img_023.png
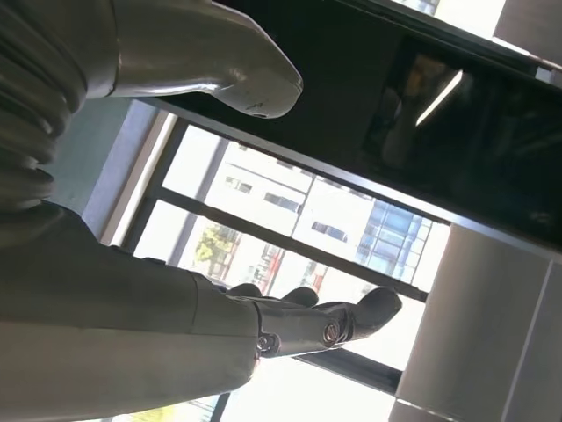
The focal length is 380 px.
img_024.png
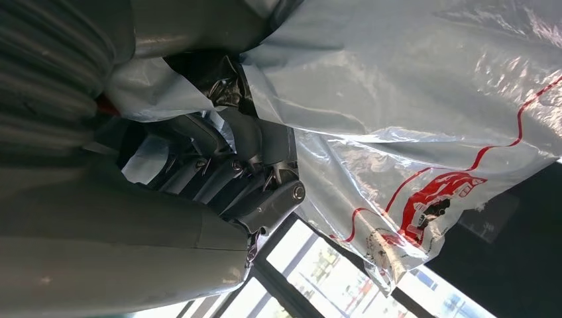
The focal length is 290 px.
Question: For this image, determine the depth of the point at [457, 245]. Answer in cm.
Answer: About 25.4 cm from the camera.

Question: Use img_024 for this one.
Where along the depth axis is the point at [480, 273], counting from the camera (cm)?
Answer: Around 24.1 cm.

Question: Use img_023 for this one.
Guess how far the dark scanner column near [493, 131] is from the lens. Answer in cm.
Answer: 30.6 cm from the camera.

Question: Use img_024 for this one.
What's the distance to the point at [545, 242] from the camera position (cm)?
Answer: 23.0 cm.

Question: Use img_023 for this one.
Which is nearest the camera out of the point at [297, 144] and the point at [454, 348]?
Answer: That would be the point at [297, 144].

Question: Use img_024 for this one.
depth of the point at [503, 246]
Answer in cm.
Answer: The depth is 24.1 cm.

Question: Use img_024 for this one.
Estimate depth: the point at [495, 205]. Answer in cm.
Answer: Roughly 25.2 cm.

